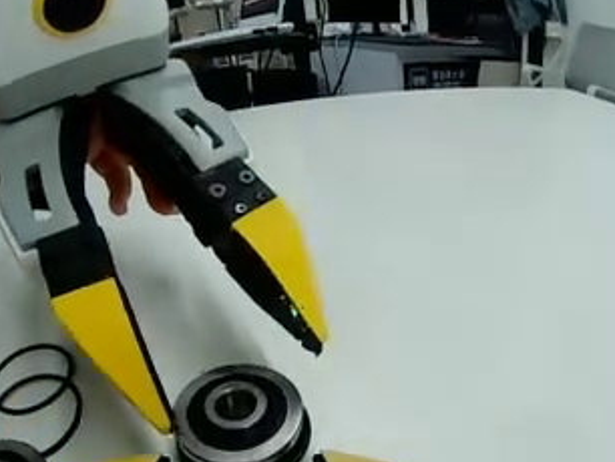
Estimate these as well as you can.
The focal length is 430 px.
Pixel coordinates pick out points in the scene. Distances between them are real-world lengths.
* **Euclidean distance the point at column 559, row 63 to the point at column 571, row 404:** 243.7 cm
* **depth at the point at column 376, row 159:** 37.3 cm
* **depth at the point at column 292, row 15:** 67.7 cm
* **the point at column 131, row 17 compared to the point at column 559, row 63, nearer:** The point at column 131, row 17
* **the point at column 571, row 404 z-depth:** 13.4 cm
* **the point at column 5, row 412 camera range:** 12.8 cm
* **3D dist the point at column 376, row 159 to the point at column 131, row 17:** 27.1 cm
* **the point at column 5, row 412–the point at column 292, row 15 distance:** 71.8 cm
